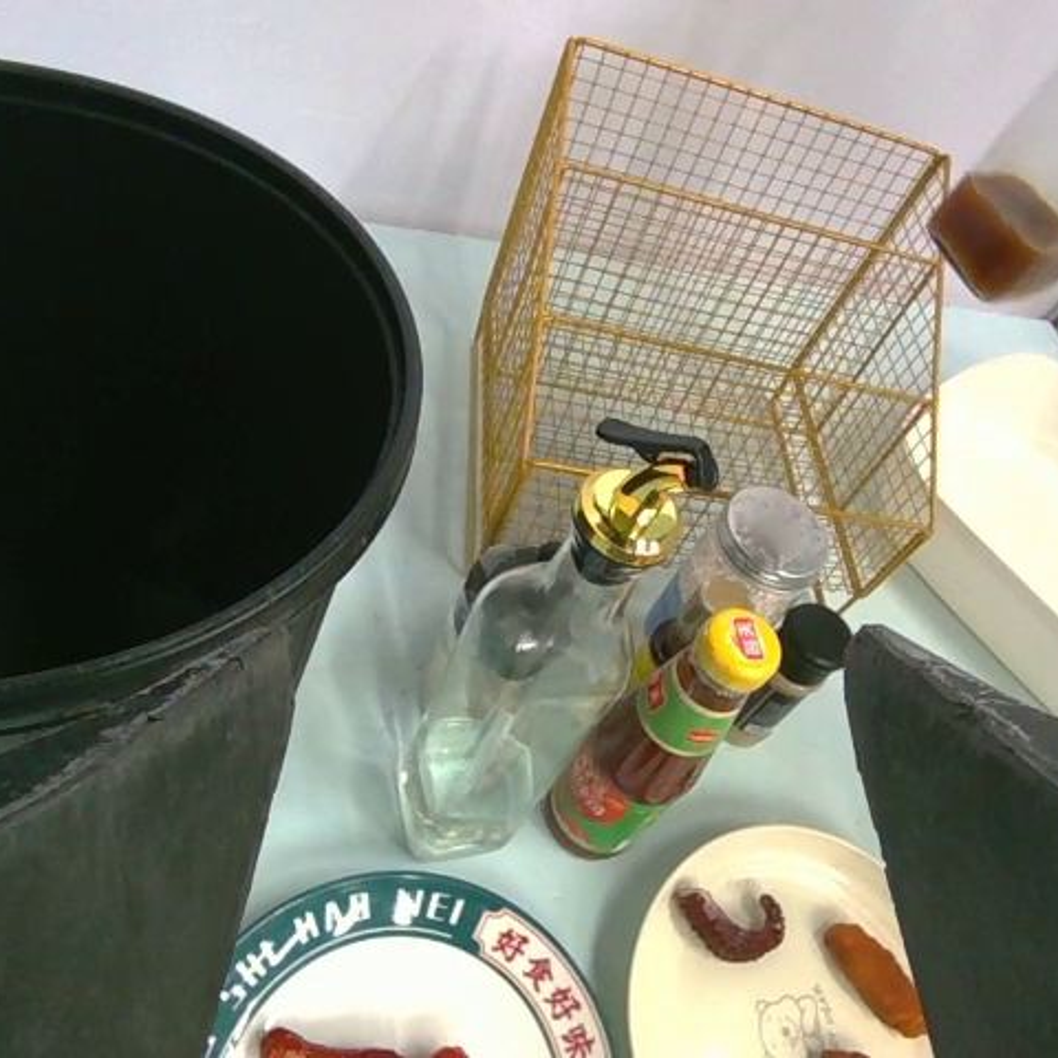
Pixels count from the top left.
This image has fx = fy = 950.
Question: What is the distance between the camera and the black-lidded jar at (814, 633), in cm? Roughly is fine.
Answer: Estimated at 51 cm.

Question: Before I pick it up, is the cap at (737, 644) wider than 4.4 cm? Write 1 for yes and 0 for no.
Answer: 0

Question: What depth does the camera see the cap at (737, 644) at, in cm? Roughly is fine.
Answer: It's about 37 cm away.

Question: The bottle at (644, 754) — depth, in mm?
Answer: The camera is 418 mm from the bottle at (644, 754).

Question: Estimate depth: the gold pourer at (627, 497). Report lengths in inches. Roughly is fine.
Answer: That's 12 in.

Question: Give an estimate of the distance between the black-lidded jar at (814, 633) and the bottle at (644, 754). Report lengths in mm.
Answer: 137 mm

